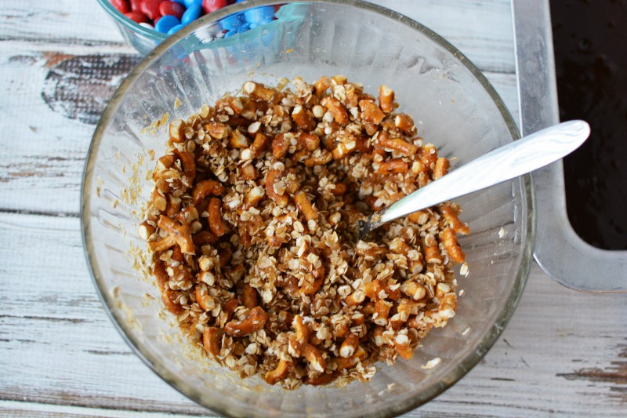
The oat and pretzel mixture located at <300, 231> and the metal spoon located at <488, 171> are four inches apart.
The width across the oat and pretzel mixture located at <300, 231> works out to six inches.
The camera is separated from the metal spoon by sixteen inches.
